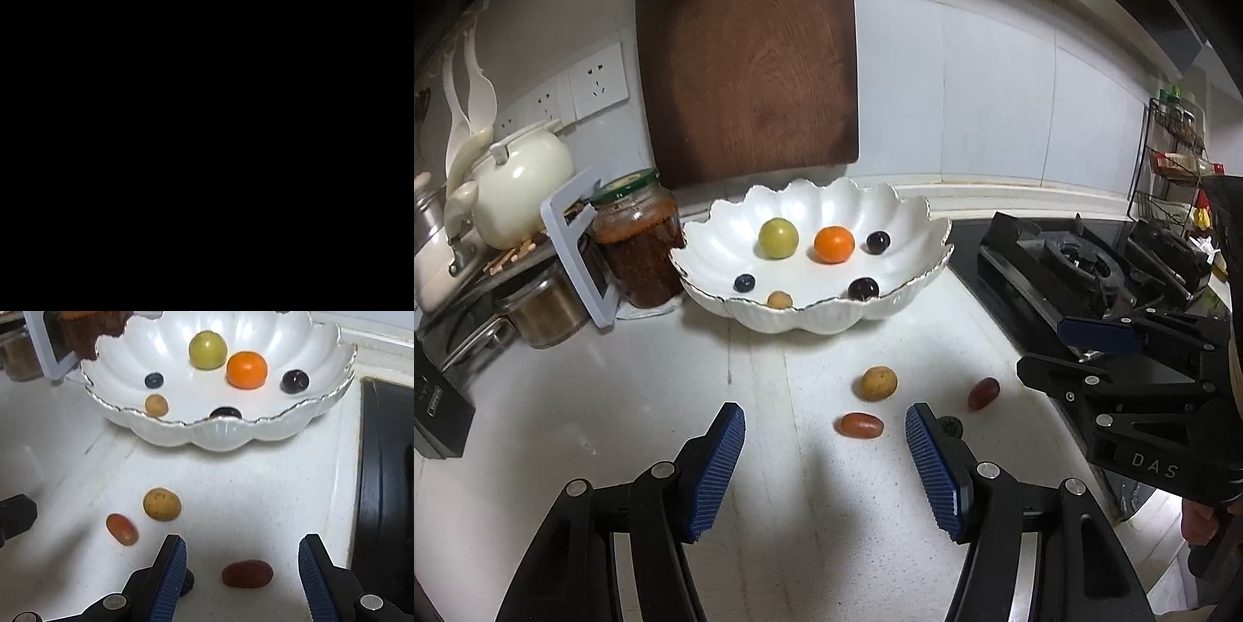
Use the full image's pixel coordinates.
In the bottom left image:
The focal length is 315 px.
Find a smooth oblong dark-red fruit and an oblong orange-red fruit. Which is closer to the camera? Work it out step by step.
Smooth oblong dark-red fruit: at (247, 573), depth ≈ 18.6 cm
Oblong orange-red fruit: at (122, 529), depth ≈ 21.2 cm
Compare the depths: 18.6 < 21.2
Answer: smooth oblong dark-red fruit
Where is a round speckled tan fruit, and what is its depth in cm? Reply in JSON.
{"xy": [162, 503], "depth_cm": 21.8}
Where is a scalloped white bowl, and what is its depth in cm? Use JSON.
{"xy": [289, 332], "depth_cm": 38.5}
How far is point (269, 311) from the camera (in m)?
0.395
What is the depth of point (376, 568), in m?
0.193
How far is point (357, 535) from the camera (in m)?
0.215
